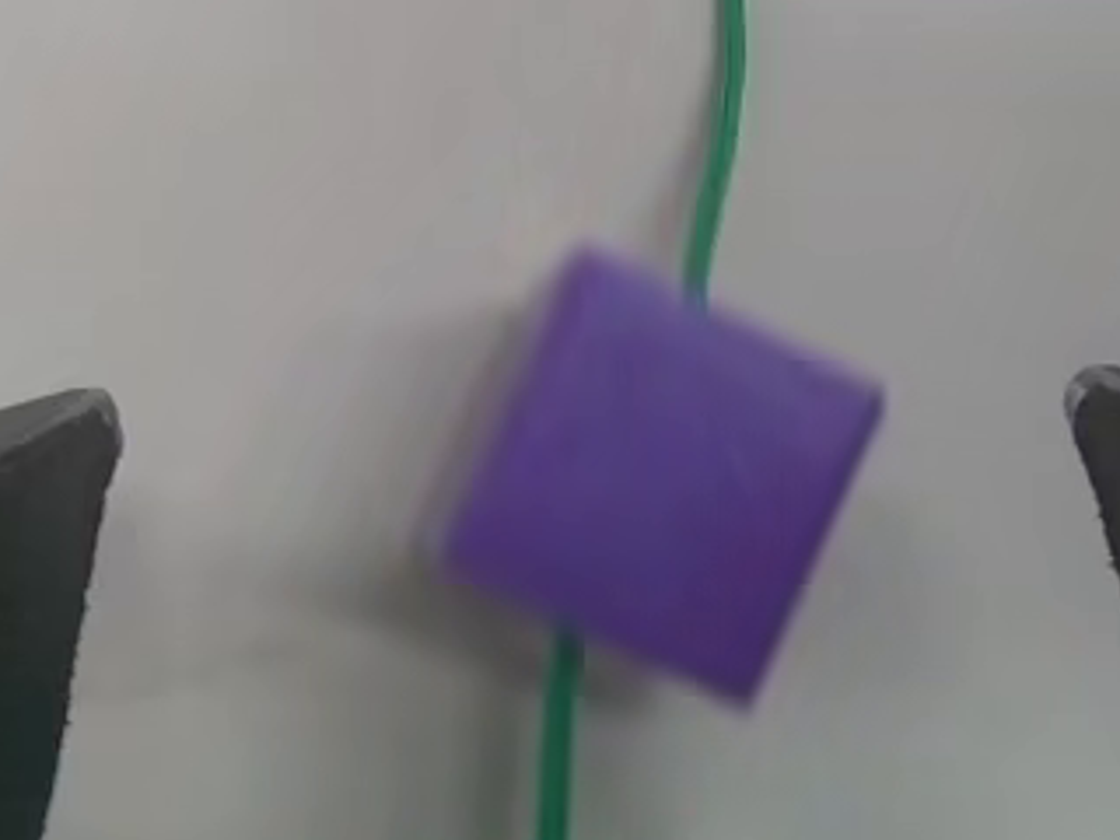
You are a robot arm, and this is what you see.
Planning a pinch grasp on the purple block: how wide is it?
Roughly 2.4 cm.
